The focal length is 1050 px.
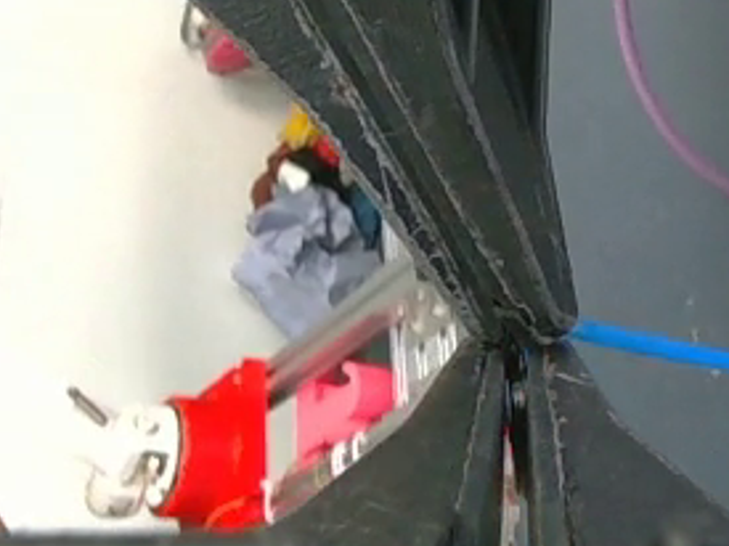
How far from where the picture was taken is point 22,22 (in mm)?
2597

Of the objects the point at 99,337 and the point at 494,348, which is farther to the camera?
the point at 99,337

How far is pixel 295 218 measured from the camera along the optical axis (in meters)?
2.491

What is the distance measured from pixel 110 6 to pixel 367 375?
2097 millimetres

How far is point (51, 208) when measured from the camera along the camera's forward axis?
2415 mm

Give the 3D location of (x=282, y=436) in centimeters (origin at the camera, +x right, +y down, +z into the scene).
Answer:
(-7.3, 15.0, 100.3)

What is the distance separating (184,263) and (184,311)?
11.9 cm

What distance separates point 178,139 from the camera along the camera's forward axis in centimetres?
264.6

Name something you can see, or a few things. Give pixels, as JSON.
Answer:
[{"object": "keyring", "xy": [661, 353]}]

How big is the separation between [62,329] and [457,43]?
2277mm

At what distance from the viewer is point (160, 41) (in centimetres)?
275.3

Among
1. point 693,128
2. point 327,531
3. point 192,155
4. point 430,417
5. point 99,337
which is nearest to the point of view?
point 327,531

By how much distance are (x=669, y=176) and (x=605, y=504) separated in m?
0.561

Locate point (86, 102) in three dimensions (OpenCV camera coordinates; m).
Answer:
(-0.646, -0.406, 2.573)

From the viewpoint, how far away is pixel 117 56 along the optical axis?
2.670 metres

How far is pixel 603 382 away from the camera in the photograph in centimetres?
63.7

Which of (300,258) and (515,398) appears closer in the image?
(515,398)

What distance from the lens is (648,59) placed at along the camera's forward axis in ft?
2.125
